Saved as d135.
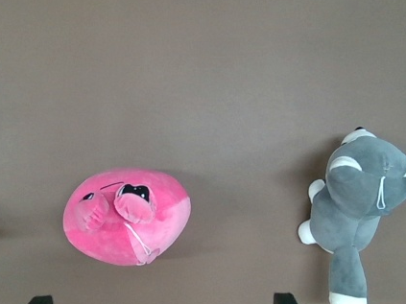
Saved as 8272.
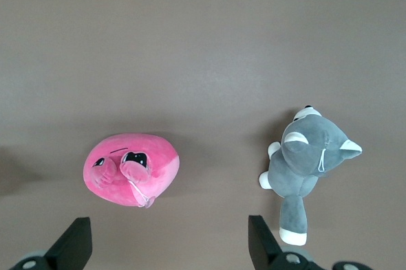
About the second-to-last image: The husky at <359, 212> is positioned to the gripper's right.
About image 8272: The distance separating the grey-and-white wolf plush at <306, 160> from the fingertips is 384 millimeters.
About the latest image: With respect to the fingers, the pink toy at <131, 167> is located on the left.
